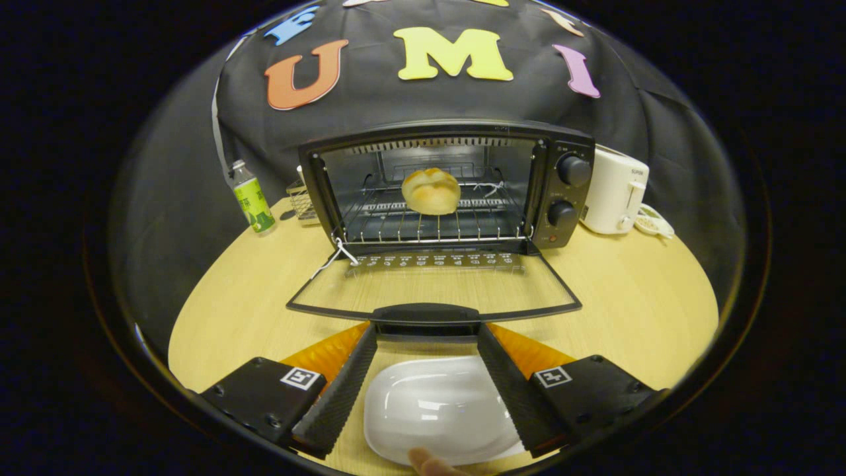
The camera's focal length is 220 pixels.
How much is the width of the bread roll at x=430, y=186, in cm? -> I'd put it at 6.2 centimeters.
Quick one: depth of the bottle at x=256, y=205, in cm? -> Looks like 33.8 centimeters.
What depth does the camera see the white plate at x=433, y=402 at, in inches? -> Its depth is about 5.3 inches.
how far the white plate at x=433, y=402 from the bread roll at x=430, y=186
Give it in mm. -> Estimated: 235 millimeters.
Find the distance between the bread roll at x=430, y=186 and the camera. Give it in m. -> The depth is 0.217 meters.
